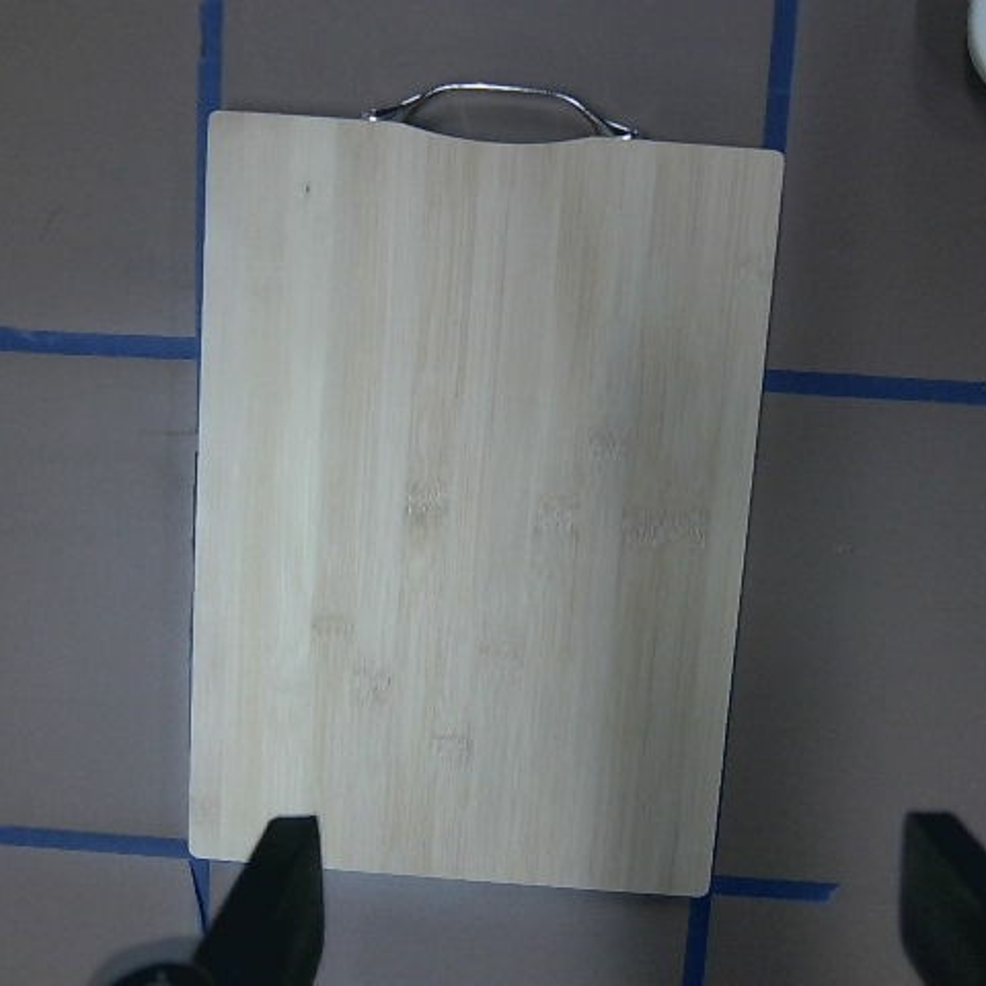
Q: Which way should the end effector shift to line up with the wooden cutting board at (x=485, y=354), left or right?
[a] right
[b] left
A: [b]
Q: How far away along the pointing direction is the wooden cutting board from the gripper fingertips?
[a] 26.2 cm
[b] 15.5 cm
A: [a]
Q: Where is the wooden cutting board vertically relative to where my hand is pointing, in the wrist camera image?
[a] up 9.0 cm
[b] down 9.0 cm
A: [a]
